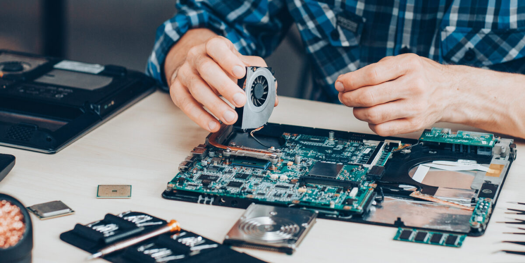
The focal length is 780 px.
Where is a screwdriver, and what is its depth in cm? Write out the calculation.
Position in the image: (136, 239)
Edge pixels: (85, 258), (179, 224)
Size in pixels = √((179 − 85)² + (258 − 224)²) = 100 px
Physical size ≈ 9.3 cm
Distance from the camera = focal length × physical size ÷ size in pixels = 780 × 9.3 ÷ 100 = 72.5 cm
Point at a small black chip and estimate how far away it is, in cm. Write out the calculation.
Position in the image: (325, 170)
Edge pixels: (309, 170), (342, 168)
Size in pixels = √((342 − 309)² + (170 − 168)²) = 33 px
Physical size ≈ 3.5 cm
Distance from the camera = focal length × physical size ÷ size in pixels = 780 × 3.5 ÷ 33 = 82.7 cm
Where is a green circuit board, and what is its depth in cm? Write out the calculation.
Position in the image: (291, 172)
Edge pixels: (169, 183), (381, 170)
Size in pixels = √((381 − 169)² + (183 − 170)²) = 212 px
Physical size ≈ 22.7 cm
Distance from the camera = focal length × physical size ÷ size in pixels = 780 × 22.7 ÷ 212 = 83.5 cm
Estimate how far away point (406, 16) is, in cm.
119.8
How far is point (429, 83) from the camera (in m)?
0.929
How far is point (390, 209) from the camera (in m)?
0.780
